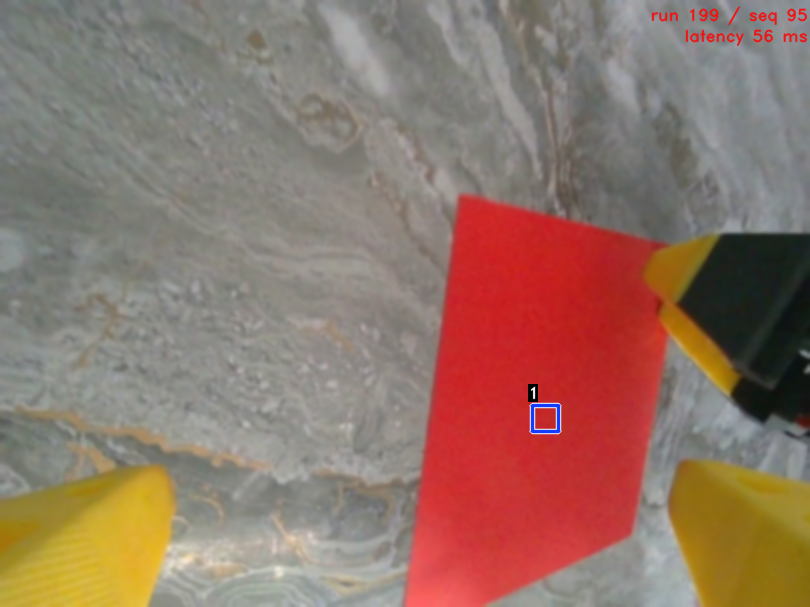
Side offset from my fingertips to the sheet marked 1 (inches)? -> 2.5 inches to the right
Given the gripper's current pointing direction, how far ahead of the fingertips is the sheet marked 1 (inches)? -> ~5.3 inches
